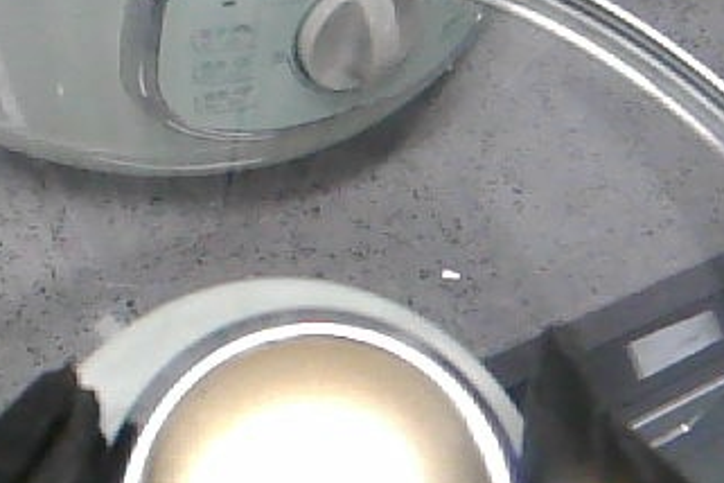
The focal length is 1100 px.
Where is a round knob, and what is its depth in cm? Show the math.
Pixel: (362, 32)
Edges: (302, 62), (419, 4)
Apparent size = √((419 − 302)² + (62 − 4)²) = 131 px
True size ≈ 3.7 cm
Depth = focal length × true size / apparent size = 1100 × 3.7 / 131 = 31.1 cm
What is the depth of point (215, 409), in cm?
10.9
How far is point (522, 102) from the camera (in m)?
0.416
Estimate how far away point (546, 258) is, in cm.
37.5
